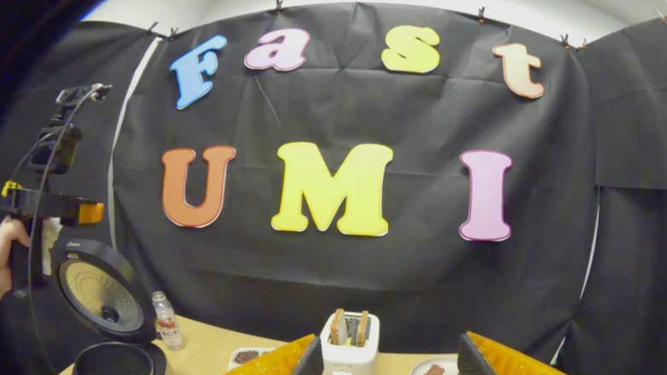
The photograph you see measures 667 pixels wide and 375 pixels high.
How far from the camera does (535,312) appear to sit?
63.0cm

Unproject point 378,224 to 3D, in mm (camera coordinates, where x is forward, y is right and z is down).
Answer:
(788, 131, 124)

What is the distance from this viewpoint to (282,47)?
90.5 cm

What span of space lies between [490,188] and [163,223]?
1115 mm

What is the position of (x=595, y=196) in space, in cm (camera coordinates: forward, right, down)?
(62.8, 89.6, -2.2)

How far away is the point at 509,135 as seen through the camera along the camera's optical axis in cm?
73.6

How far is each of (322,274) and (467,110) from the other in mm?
752

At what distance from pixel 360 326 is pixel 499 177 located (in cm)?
62.7

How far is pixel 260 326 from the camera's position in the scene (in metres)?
0.79

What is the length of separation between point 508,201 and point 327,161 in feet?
1.89

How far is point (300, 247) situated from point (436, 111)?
25.49 inches

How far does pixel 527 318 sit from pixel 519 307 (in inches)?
2.59

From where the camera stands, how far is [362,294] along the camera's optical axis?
0.75 meters

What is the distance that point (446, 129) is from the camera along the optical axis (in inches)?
31.32

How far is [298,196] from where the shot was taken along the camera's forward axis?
0.84 m

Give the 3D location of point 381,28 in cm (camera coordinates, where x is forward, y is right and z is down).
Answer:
(87.5, 13.9, -70.5)

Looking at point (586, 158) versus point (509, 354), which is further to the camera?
point (586, 158)

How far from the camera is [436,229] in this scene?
74.2 cm

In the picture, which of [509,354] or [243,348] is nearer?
[509,354]

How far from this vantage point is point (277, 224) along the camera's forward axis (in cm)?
83.5

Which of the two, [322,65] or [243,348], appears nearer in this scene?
[243,348]
